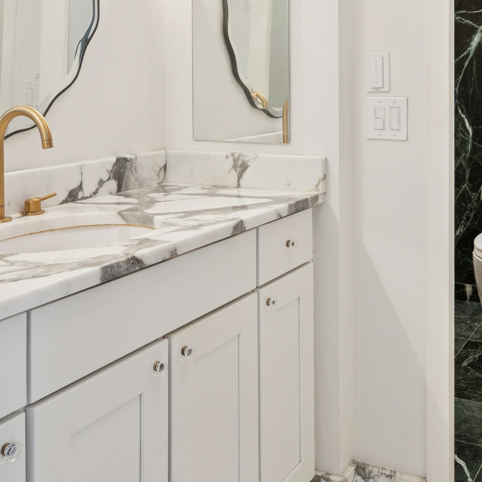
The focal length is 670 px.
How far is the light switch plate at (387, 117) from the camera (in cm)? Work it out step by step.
Endpoints: (387, 95), (387, 140)
Physical span ≈ 13.0 cm
Apparent span = 140 − 95 = 45 px
Depth = focal length × physical span / apparent span = 670 × 13.0 / 45 = 193.6 cm
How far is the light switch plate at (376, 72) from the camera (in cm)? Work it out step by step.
Endpoints: (377, 52), (378, 92)
Physical span ≈ 11.6 cm
Apparent span = √((378 − 377)² + (92 − 52)²) = 40 px
Depth = focal length × physical span / apparent span = 670 × 11.6 / 40 = 194.3 cm
